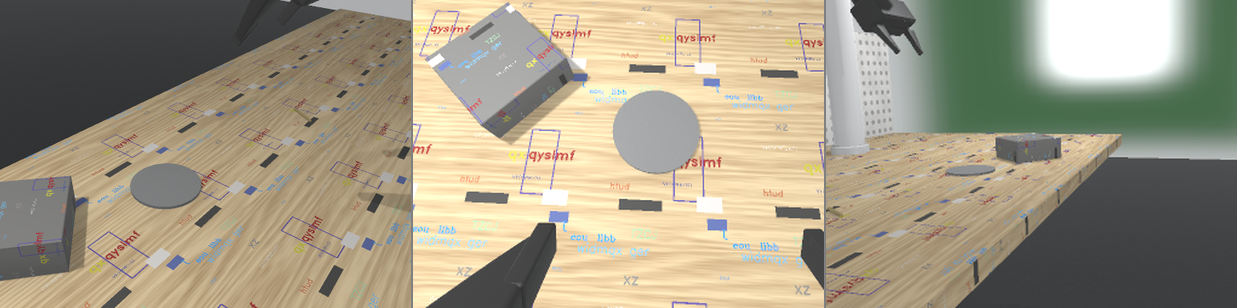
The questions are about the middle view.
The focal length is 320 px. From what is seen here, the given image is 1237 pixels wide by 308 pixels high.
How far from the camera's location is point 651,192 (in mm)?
330

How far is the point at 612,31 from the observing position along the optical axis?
380 mm

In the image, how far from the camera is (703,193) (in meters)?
0.33

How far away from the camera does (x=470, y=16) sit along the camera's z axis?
0.40 meters

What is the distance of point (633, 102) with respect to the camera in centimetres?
35.1

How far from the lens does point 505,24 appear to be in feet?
1.12
